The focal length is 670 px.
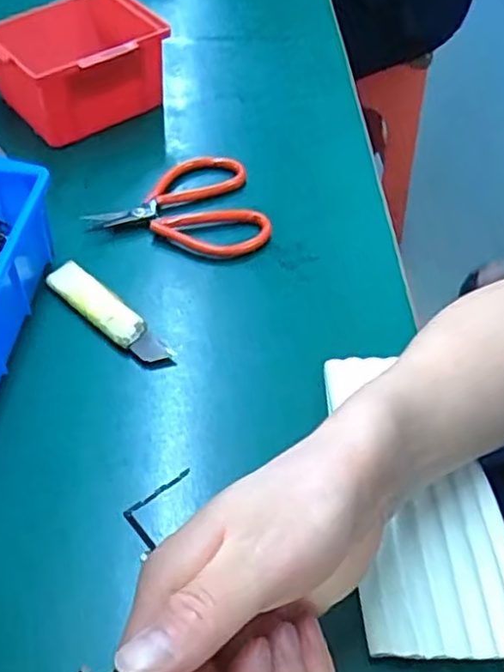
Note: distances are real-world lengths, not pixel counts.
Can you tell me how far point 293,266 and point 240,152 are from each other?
12.4cm

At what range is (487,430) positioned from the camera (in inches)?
13.41

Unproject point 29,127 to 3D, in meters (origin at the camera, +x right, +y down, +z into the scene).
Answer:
(-0.190, -0.176, 0.559)

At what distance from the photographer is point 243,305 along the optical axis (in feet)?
1.46

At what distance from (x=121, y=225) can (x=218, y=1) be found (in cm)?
35.7

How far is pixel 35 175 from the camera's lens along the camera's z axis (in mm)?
418

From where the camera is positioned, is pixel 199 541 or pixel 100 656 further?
pixel 100 656

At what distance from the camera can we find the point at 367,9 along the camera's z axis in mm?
1065

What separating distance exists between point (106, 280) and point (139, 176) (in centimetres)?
11.8

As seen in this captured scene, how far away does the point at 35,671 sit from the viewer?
0.978ft

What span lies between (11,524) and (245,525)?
7.08 inches

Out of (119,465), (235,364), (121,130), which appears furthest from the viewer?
(121,130)

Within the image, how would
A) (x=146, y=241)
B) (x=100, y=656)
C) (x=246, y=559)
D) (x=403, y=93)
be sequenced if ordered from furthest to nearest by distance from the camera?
(x=403, y=93) > (x=146, y=241) > (x=100, y=656) > (x=246, y=559)

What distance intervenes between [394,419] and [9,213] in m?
0.30

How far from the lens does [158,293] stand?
44.6cm

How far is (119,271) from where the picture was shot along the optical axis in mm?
457

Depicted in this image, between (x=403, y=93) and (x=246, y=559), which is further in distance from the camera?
(x=403, y=93)

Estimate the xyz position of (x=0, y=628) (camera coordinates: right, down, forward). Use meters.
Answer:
(-0.123, 0.143, 0.311)

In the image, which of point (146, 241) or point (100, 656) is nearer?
point (100, 656)

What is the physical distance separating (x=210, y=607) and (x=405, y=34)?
1.13m

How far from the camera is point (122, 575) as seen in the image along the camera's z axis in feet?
1.08

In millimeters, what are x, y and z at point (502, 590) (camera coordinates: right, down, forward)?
(118, 122, 325)

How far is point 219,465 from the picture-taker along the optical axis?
0.37 m
